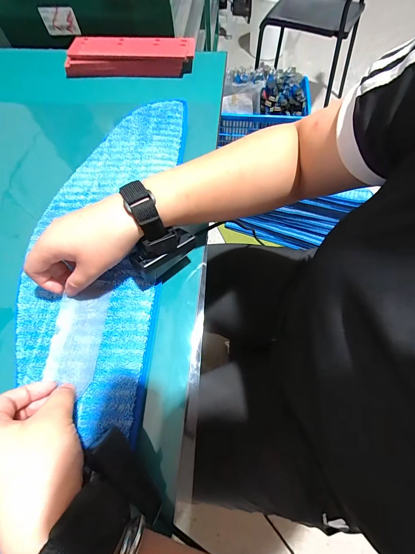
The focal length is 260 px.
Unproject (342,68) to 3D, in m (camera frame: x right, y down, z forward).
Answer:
(0.804, -1.243, 1.538)

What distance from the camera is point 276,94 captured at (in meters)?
1.25

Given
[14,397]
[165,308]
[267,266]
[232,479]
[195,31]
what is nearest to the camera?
[14,397]

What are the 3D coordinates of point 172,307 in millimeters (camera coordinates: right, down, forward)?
(-40, 35, 296)

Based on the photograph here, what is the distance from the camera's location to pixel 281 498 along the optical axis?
35.4cm

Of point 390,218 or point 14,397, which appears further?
point 14,397

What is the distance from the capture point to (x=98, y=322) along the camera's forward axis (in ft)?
0.90

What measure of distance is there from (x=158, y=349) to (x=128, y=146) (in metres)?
0.31

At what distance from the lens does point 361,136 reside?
21.2 centimetres

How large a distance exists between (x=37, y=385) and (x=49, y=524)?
121 millimetres

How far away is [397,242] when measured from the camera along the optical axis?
0.617 ft

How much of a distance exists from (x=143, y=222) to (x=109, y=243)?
0.121 feet

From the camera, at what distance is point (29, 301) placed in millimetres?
287

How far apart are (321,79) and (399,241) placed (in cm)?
224.2

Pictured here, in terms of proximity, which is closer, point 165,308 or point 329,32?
point 165,308

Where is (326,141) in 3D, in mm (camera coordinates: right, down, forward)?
(114, -129, 246)

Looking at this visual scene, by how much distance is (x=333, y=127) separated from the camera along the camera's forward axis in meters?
0.24

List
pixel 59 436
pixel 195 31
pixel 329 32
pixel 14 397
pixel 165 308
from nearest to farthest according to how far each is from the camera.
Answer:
pixel 59 436
pixel 14 397
pixel 165 308
pixel 195 31
pixel 329 32

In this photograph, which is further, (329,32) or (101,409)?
(329,32)

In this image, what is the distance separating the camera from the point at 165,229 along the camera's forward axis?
26.5 centimetres

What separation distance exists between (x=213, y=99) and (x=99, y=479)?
25.82 inches

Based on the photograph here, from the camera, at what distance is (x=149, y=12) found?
56.9cm

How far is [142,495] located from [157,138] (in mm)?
428
